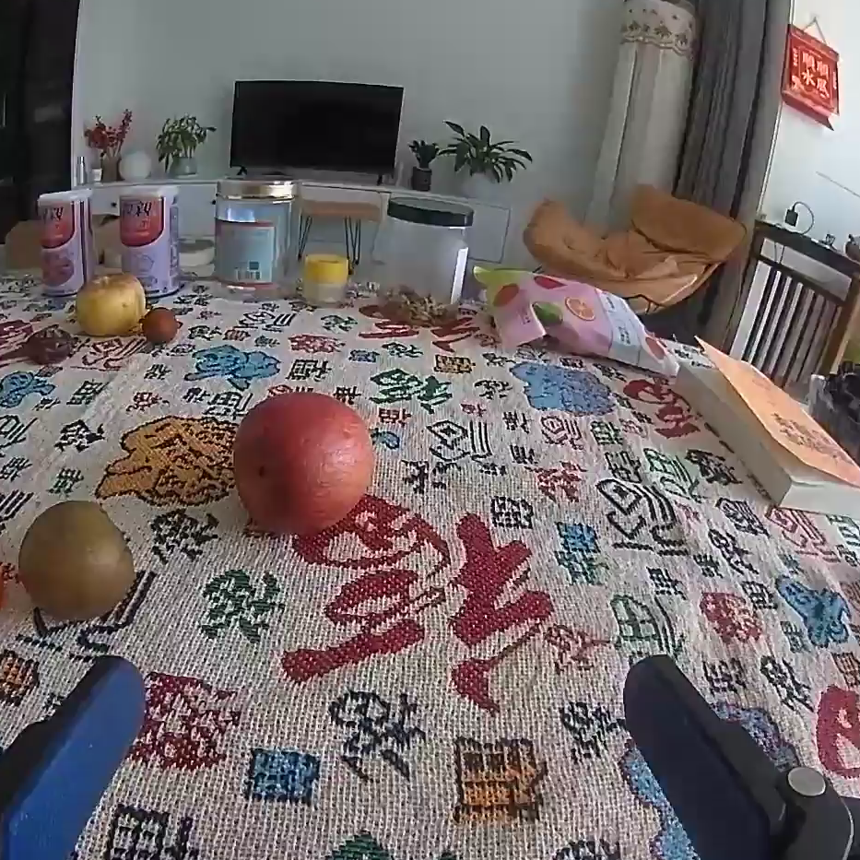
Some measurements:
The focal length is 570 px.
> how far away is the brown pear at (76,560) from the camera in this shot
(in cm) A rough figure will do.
19cm
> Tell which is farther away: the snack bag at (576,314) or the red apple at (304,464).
the snack bag
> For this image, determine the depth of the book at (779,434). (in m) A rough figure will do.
0.36m
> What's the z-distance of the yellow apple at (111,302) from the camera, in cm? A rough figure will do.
43cm
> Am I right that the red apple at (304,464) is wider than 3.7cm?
yes
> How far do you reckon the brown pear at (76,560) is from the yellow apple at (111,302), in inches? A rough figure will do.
13in
